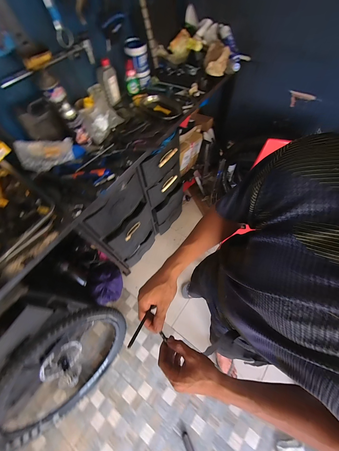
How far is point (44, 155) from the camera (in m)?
0.702
